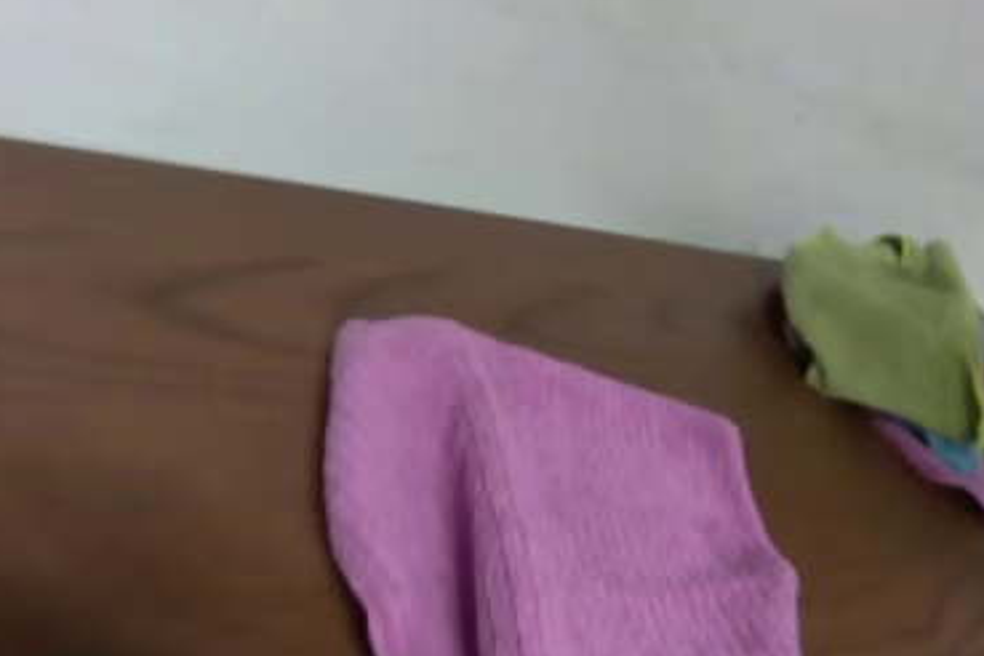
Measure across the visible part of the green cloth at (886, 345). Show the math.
Actual span ≈ 11.2 cm
Edges: (814, 362), (978, 326)
Span in pixels = √((978 − 814)² + (362 − 326)²) = 168 px
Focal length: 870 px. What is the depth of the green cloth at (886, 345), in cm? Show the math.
Distance from the camera = focal length × actual span ÷ span in pixels = 870 × 11.2 ÷ 168 = 58.0 cm
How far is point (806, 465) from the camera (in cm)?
54.2
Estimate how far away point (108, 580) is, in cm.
28.1
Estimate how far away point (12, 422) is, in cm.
30.3
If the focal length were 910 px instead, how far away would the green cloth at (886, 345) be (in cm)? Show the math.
Distance from the camera = focal length × actual span ÷ span in pixels = 910 × 11.2 ÷ 168 = 60.7 cm
